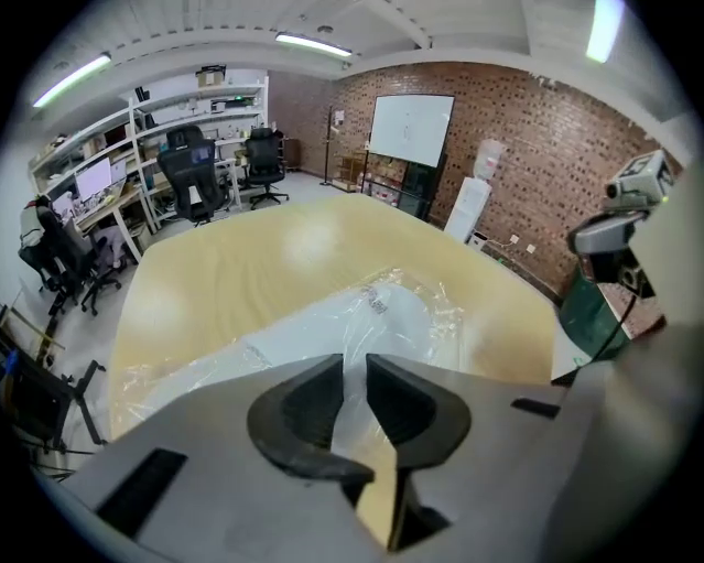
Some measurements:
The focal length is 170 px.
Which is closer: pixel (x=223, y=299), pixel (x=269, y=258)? pixel (x=223, y=299)
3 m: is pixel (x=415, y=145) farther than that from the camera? no
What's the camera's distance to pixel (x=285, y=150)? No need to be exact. 3.9 m
